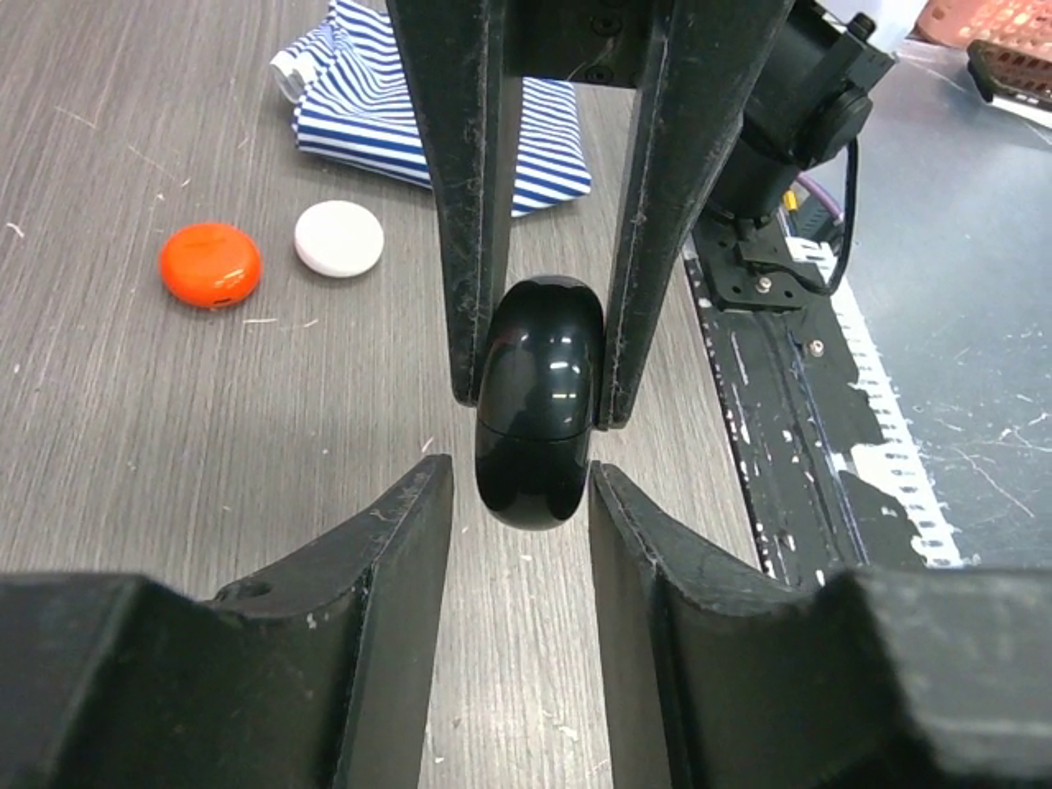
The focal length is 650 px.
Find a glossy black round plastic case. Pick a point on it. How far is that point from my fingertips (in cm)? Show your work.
Where the fingertips would meet: at (516, 470), depth ≈ 14.9 cm
Glossy black round plastic case: at (538, 393), depth ≈ 10.6 cm
Forward = object depth - fingertip depth = 10.6 - 14.9 = -4.3 cm
Right of the fingertips ≈ 0.4 cm
Down from the fingertips ≈ -1.7 cm
Total distance = √(forward² + right² + down²) = √((-4.3)² + 0.4² + (-1.7)²) = 4.6 cm
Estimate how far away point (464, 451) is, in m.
0.336
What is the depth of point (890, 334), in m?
0.451
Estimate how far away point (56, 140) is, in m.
0.373
